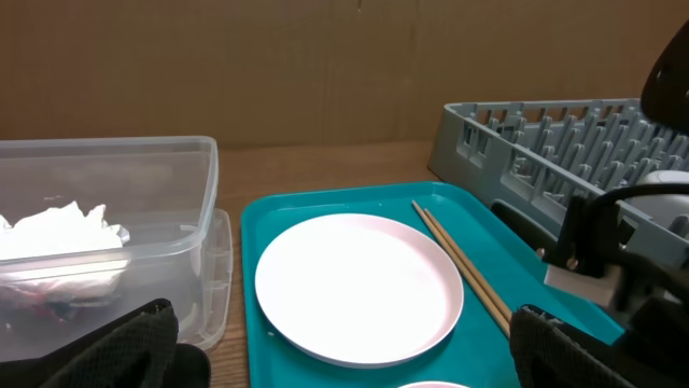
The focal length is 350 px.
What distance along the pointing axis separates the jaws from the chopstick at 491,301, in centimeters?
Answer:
Roughly 17.7 centimeters
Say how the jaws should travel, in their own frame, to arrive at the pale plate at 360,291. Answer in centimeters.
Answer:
Right 1.4 centimeters / down 15.0 centimeters / forward 18.1 centimeters
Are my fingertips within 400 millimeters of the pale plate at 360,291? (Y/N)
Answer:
Y
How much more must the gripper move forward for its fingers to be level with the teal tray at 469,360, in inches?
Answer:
Roughly 4.6 inches
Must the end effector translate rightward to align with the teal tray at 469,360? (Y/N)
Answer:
Y
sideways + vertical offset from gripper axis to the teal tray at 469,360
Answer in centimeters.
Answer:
Right 9.8 centimeters / down 16.4 centimeters
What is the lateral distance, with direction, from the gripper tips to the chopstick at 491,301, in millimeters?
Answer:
Right 136 millimeters
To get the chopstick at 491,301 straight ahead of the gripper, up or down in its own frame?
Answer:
Down
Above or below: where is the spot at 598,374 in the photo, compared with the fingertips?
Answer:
Below
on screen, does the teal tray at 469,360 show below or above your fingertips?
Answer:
Below
